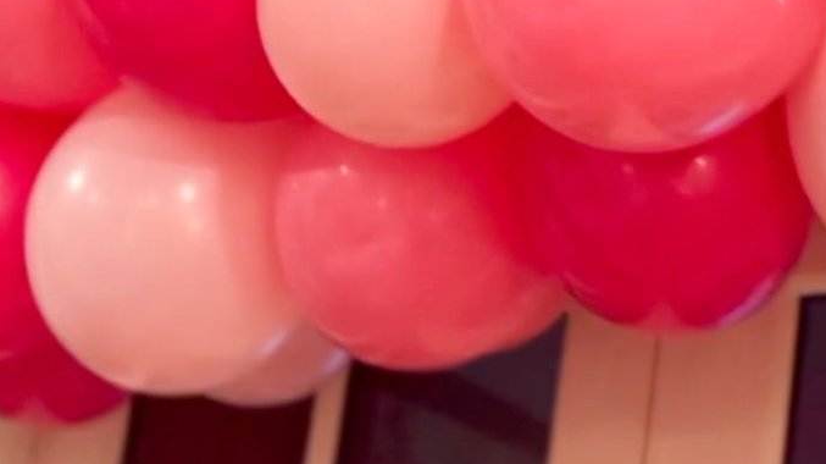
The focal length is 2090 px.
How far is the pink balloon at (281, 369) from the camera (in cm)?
165.9
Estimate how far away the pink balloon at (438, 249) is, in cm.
139.3
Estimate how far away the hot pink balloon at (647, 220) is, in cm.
132.4
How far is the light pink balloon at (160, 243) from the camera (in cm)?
147.5
